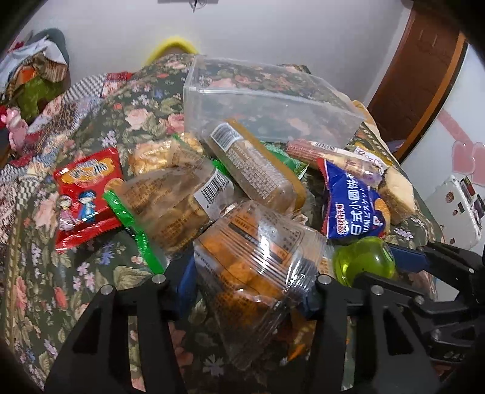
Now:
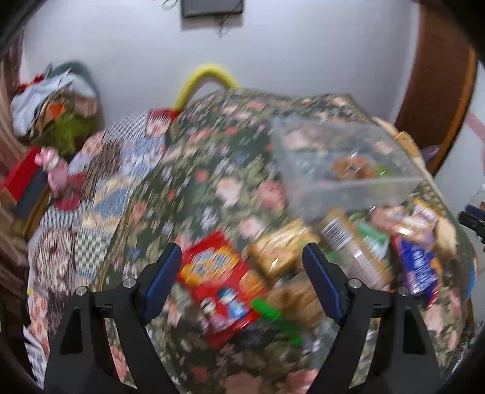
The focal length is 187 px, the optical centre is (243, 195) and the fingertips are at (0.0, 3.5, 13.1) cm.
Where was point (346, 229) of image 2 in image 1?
[239, 133]
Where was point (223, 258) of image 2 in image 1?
[103, 166]
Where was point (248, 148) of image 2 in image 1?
[169, 88]
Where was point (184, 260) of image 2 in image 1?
[69, 167]
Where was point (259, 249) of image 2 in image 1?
[136, 155]
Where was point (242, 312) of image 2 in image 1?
[94, 213]
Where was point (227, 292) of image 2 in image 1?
[90, 194]
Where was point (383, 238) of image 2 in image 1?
[301, 164]
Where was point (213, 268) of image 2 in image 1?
[89, 173]
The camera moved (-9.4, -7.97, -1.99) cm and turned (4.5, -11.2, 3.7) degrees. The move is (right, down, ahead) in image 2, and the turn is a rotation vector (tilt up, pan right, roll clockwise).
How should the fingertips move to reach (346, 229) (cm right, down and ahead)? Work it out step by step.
Match in image 1: (239, 133)
Lens distortion: too large to triangulate
Depth by eye: about 18.1 cm
Right of the camera: about 11.4 cm
Down from the camera: about 3.7 cm
Offset = (right, down, depth) - fingertips = (11.4, 3.7, 18.1) - (0.0, 3.5, 13.1) = (11.4, 0.2, 5.0) cm
Between the fingers? no
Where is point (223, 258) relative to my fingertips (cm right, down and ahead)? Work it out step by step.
Match in image 1: (103, 166)
Lens distortion: too large to triangulate
Depth by eye: about 20.2 cm
Right of the camera: about -2.3 cm
Down from the camera: about 7.0 cm
Offset = (right, down, depth) - fingertips = (-2.3, 7.0, 20.2) - (0.0, 3.5, 13.1) = (-2.3, 3.5, 7.1) cm
Between the fingers? no
